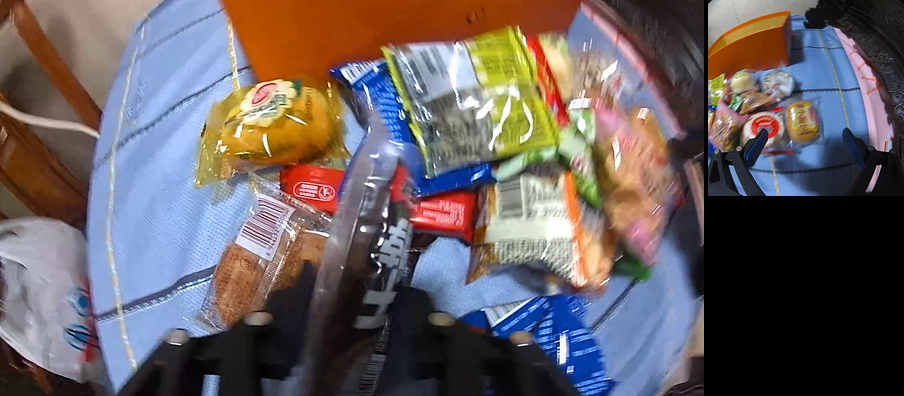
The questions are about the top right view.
The yellow-wrapped bun at 802,121: how wide? Answer in centimeters.
Around 5.3 cm across.
Depth to the yellow-wrapped bun at 802,121, please. Answer in centimeters.
About 14.1 cm.
